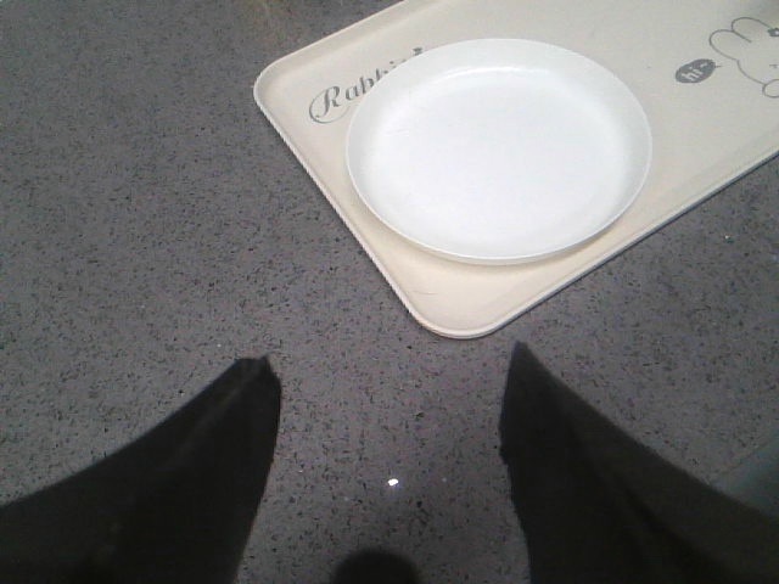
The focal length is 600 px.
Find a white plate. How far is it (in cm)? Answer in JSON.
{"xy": [499, 151], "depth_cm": 38.3}
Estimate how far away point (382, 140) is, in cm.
39.4
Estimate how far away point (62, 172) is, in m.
0.422
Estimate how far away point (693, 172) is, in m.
0.358
